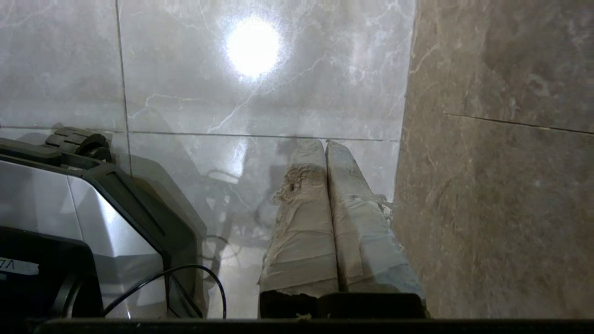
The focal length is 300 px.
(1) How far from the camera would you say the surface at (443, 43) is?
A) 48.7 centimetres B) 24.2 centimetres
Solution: A
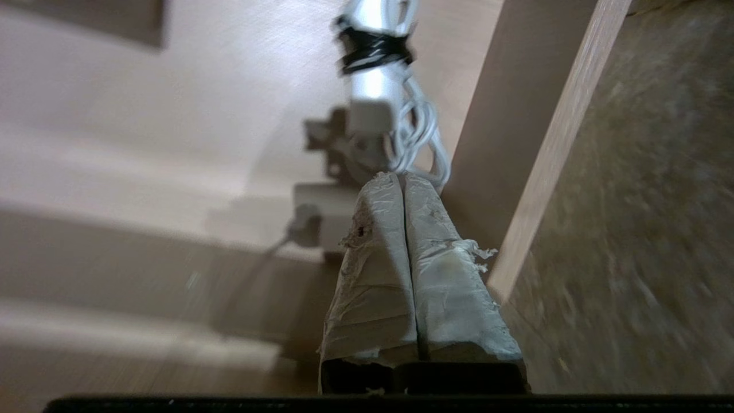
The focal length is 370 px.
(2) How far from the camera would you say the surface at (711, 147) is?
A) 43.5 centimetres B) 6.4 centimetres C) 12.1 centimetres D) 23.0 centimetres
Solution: D
